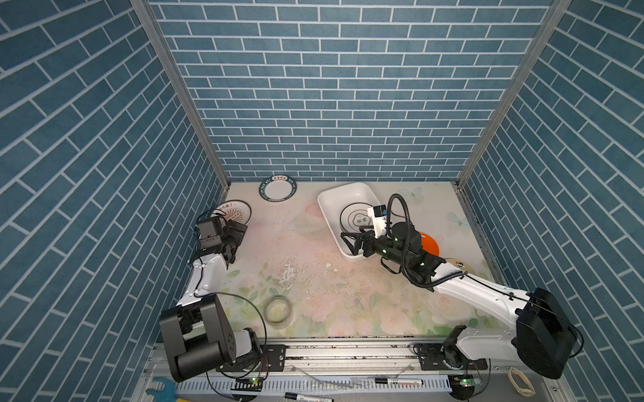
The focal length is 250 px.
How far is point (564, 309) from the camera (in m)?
0.708
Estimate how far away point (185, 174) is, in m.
0.963
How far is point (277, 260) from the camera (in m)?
0.977
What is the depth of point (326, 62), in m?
0.852
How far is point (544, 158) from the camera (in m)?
0.789
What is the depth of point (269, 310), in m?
0.838
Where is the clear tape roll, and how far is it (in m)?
(278, 311), 0.848 m
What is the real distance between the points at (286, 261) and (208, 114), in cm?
67.8
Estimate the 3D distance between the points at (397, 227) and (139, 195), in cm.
73.9
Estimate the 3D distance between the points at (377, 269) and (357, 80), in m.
0.708
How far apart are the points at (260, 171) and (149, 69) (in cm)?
57.6
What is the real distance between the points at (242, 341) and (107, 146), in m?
0.595
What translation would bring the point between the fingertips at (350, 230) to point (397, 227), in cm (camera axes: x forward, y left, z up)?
-15.6, -10.9, 2.5
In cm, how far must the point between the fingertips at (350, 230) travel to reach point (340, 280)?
24.3
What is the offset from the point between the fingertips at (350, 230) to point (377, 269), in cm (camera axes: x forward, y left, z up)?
16.7, -11.4, -16.5
